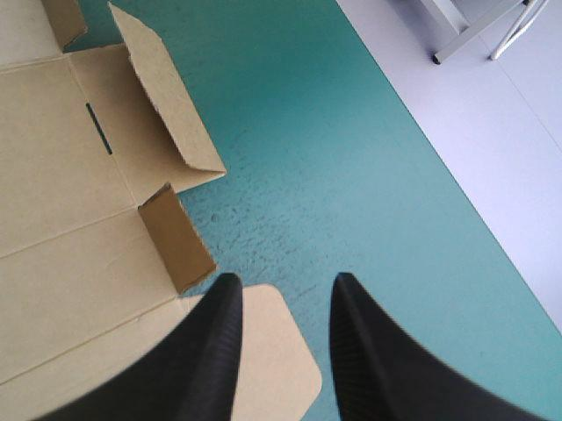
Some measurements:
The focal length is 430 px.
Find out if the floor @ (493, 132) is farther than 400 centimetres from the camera no
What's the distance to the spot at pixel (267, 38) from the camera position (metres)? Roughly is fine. 0.55 metres
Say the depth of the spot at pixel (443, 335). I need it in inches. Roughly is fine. 21 inches
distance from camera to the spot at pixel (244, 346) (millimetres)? 432 millimetres
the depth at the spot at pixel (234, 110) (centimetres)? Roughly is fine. 50 centimetres
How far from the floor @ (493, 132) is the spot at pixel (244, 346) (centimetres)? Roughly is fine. 152 centimetres
